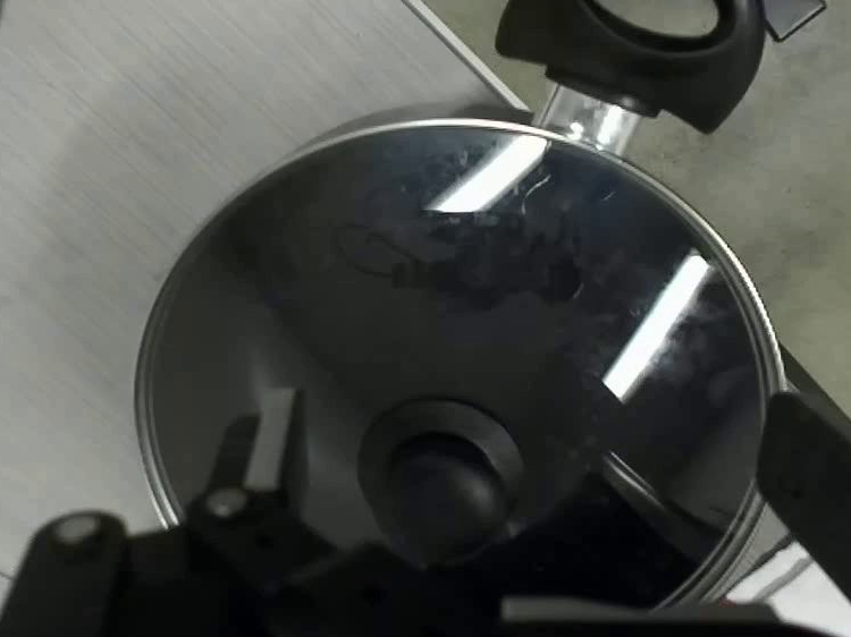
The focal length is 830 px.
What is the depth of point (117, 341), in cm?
44.1
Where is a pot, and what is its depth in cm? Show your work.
Pixel: (456, 285)
Edges: (208, 223), (744, 272)
Size in pixels = √((744 - 208)² + (272 - 223)²) = 538 px
Actual size ≈ 18.9 cm
Distance = focal length × actual size / size in pixels = 830 × 18.9 / 538 = 29.2 cm
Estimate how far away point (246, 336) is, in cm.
33.0
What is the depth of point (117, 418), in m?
0.46
